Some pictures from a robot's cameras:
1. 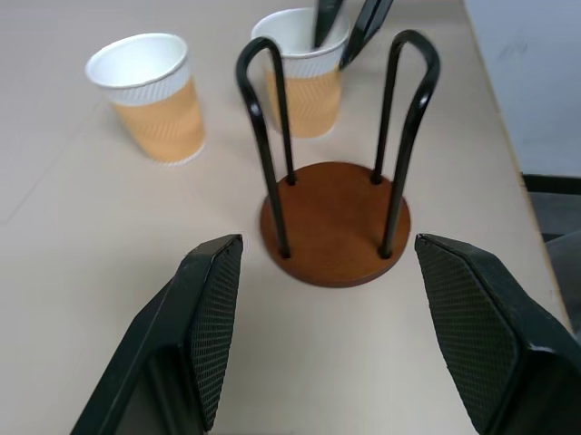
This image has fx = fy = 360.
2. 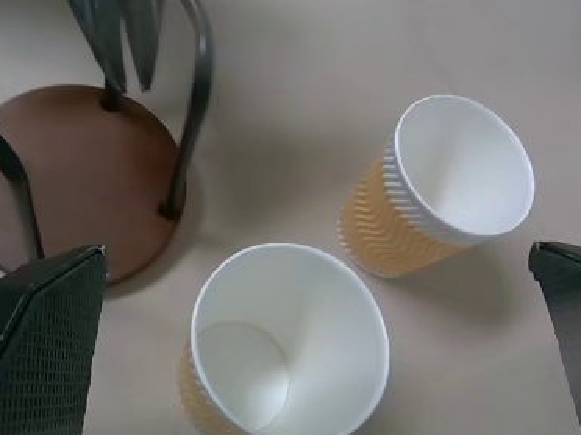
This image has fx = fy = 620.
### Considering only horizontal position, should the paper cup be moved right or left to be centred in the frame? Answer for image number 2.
left

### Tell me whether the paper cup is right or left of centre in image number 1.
left

